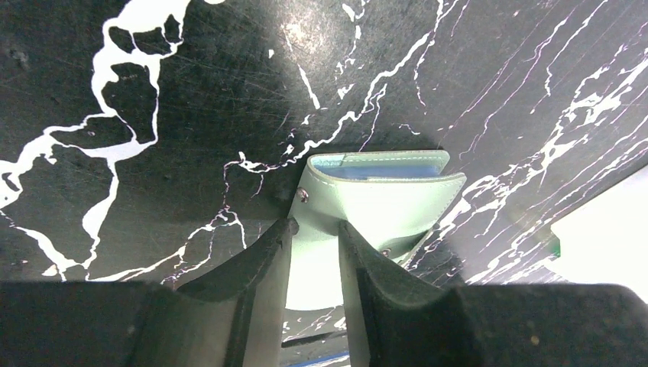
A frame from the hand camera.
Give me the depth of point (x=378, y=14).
0.096 metres
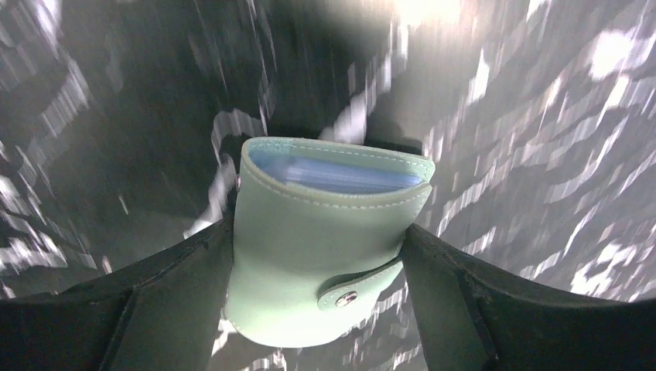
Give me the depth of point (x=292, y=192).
0.109 metres
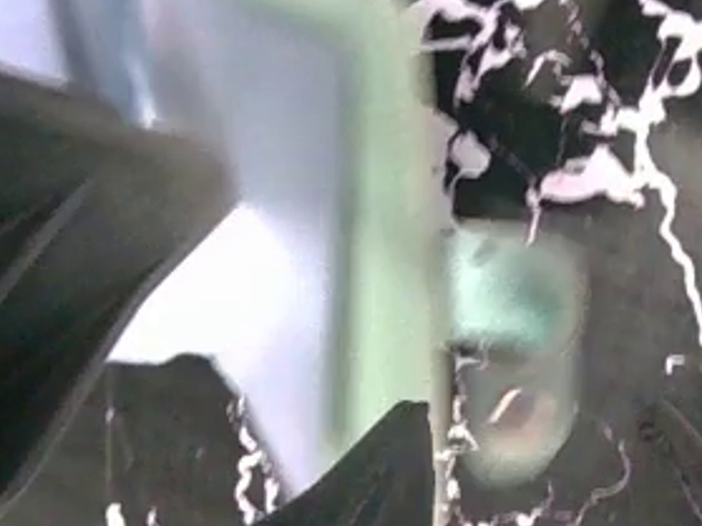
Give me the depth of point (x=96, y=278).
0.170 metres
